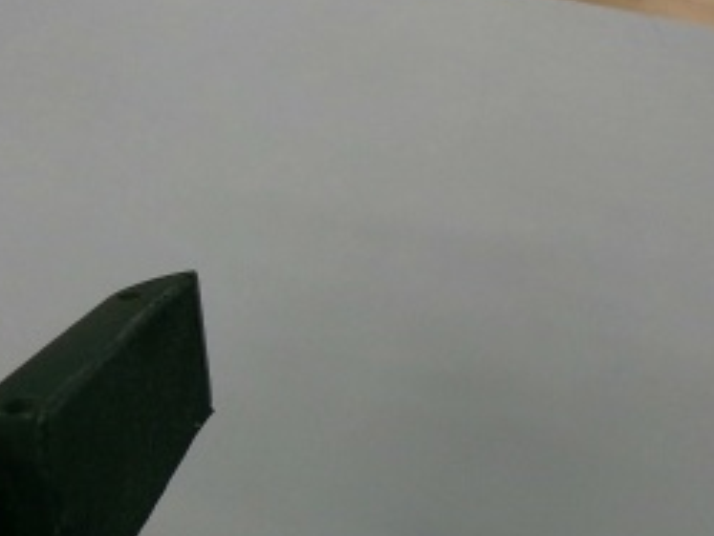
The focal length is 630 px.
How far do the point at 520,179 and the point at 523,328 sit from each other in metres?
0.065

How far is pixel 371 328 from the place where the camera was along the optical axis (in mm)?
178

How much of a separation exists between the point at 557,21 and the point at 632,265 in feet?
0.506

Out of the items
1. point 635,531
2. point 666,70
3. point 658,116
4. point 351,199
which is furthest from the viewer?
point 666,70

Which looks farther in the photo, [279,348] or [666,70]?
[666,70]

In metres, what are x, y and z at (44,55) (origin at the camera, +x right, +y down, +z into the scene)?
(-0.123, -0.084, 0.259)

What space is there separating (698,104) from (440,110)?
114mm

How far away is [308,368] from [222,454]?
0.030 m

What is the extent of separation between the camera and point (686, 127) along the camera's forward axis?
0.793ft

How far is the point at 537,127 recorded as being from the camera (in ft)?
0.784

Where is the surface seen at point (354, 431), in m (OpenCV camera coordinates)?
(0.000, 0.041, 0.159)

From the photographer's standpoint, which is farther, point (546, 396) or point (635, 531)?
point (546, 396)

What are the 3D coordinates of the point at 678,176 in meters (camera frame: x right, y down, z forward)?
(0.121, -0.035, 0.223)

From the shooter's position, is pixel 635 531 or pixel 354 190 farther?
pixel 354 190

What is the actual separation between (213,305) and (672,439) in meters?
0.131

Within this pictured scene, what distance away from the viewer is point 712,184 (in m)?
0.220

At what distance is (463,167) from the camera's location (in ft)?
0.729

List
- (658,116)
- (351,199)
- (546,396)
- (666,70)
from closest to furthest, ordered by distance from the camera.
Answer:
1. (546,396)
2. (351,199)
3. (658,116)
4. (666,70)

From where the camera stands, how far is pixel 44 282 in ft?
0.615

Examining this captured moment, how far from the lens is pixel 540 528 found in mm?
143

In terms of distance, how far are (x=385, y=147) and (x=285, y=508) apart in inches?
5.19

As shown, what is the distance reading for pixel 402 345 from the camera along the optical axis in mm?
175

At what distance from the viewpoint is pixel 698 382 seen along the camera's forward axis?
16.8 centimetres
